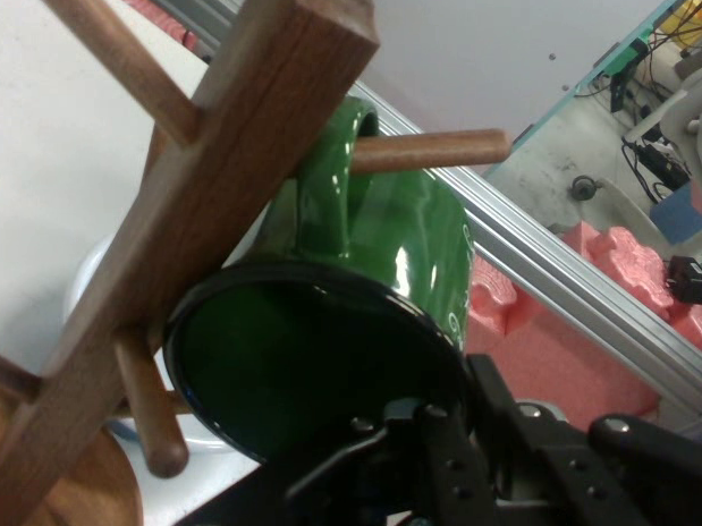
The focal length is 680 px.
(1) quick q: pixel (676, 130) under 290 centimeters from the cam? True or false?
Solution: true
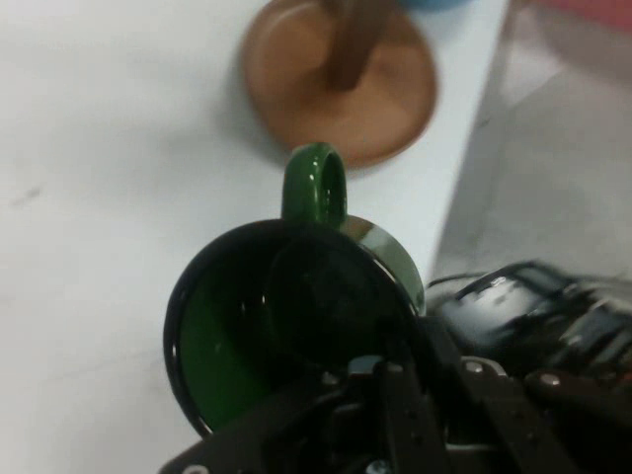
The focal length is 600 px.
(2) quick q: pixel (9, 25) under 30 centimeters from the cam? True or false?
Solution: false
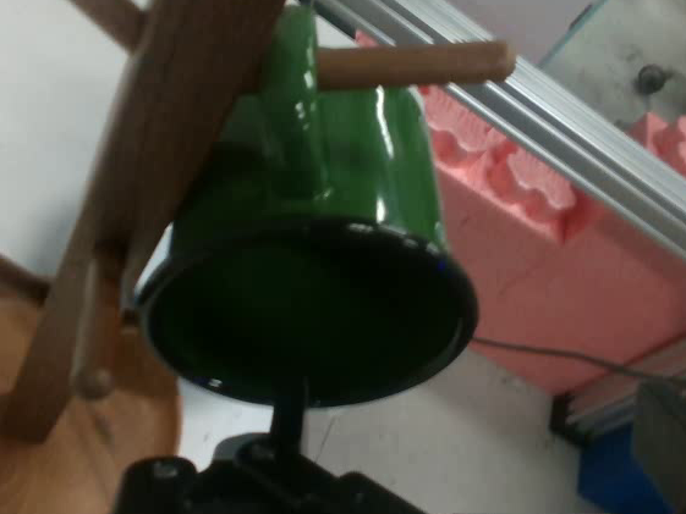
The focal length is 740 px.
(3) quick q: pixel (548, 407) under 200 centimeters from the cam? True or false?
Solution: true
